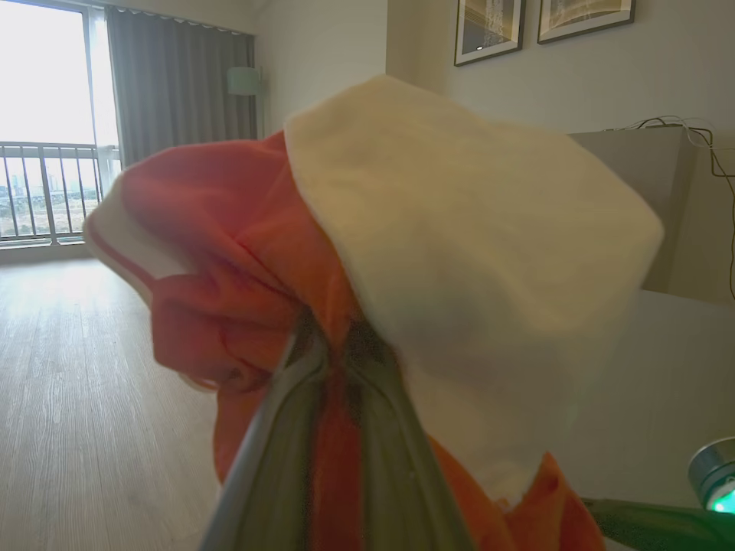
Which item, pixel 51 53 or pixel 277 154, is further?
pixel 51 53

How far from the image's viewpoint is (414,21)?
2.269m

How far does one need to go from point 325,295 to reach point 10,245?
3.635 metres

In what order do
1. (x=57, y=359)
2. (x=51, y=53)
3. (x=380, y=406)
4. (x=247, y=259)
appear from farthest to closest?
1. (x=51, y=53)
2. (x=57, y=359)
3. (x=247, y=259)
4. (x=380, y=406)

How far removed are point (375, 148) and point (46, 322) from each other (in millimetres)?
2129

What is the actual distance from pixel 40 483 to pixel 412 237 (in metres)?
1.105

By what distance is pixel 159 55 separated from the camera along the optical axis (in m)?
2.854

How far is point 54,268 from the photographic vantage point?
8.342 ft

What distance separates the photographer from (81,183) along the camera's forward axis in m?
2.819

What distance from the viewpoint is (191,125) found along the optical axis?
3116mm

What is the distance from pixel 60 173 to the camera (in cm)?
271.6

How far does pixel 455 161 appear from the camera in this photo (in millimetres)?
101

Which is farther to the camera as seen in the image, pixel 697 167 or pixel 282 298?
pixel 697 167

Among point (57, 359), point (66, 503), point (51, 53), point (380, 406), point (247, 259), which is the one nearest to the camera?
point (380, 406)

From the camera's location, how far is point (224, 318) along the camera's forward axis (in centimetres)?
10.4

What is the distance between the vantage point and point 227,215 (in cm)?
10.6

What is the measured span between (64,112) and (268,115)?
1575 millimetres

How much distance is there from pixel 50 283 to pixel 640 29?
3.334 meters

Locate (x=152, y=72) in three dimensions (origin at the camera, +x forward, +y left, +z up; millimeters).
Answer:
(2845, 1726, 1637)

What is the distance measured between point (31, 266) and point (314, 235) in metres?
3.477

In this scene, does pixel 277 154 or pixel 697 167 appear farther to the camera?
pixel 697 167

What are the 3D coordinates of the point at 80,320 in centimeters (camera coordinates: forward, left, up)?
(166.9, 133.9, -21.1)

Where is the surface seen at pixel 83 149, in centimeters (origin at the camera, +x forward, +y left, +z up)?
(275.8, 223.3, 98.9)
